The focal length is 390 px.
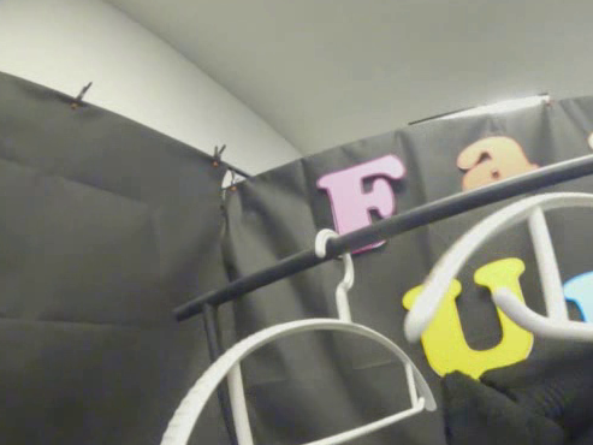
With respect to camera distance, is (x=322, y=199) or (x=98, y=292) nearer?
(x=98, y=292)

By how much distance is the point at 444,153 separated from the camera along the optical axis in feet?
3.846

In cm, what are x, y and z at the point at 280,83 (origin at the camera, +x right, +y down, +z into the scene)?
(-15.1, -98.5, 228.0)

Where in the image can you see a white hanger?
[591, 266]

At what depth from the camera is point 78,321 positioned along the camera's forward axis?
730 millimetres

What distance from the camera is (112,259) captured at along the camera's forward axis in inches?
35.60

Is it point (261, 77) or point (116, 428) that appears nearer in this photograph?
point (116, 428)

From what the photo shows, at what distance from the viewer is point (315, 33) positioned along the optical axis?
196.8 centimetres

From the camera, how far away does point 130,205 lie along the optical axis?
3.460 ft

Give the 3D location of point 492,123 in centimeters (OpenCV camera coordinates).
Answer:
(63.0, -42.1, 116.9)

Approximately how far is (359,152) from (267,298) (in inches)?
25.45

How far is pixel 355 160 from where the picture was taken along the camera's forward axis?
4.314ft

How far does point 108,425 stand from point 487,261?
38.38 inches

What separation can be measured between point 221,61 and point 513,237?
6.405 ft

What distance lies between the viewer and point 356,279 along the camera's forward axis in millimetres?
1053

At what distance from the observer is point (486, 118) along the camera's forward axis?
1.192 meters

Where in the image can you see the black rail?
[482,200]

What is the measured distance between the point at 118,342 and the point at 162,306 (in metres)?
0.185

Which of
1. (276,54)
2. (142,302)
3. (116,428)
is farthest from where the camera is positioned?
(276,54)
